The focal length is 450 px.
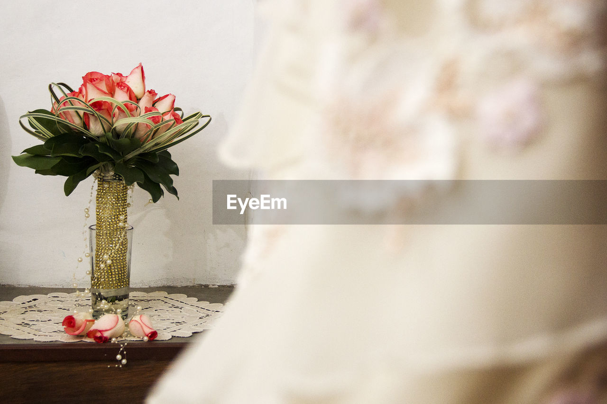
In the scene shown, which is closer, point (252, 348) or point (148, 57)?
point (252, 348)

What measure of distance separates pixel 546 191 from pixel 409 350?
0.10m

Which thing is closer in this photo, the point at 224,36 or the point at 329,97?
the point at 329,97

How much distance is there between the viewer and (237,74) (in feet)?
4.10

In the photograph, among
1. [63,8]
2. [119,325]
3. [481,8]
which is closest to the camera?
[481,8]

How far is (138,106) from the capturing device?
896 millimetres

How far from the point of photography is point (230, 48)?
1243 millimetres

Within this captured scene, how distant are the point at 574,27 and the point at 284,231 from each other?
17cm

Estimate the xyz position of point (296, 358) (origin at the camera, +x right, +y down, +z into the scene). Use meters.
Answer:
(0.00, 0.07, 0.21)

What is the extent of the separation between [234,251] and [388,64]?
1.11m

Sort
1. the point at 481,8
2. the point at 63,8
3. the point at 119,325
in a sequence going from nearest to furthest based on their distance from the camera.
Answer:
the point at 481,8 → the point at 119,325 → the point at 63,8

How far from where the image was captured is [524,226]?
0.21 metres

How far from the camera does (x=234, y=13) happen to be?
4.07 ft

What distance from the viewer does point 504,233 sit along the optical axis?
208 millimetres

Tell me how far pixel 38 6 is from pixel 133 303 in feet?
2.62

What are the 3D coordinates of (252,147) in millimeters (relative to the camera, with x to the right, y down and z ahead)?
(-32, -35, 285)

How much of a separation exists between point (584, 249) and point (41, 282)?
51.9 inches

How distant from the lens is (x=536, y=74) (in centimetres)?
21

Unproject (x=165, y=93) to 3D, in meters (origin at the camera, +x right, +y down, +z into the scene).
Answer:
(-0.37, -0.29, 1.21)

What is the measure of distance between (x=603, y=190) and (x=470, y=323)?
0.10 metres

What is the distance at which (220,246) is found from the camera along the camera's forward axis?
4.22 feet

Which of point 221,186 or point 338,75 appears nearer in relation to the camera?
point 338,75

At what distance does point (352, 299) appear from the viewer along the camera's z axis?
0.71 ft
